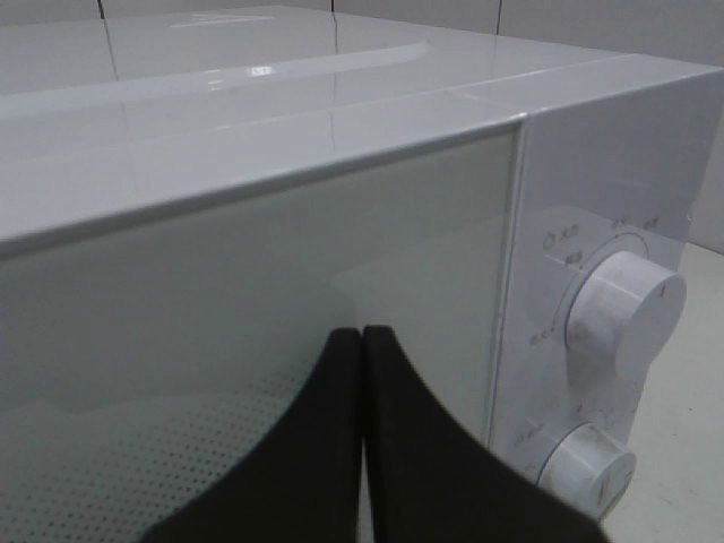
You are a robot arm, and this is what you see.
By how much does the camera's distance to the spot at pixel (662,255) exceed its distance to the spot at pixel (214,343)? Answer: Roughly 9.2 cm farther from the camera.
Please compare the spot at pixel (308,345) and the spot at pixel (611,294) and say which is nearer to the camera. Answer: Going with the spot at pixel (308,345).
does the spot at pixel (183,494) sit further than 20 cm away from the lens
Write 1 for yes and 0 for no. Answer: 0
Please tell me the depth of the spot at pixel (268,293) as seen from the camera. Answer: Looks like 10.5 cm.
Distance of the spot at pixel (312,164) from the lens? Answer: Depth: 10.2 cm.
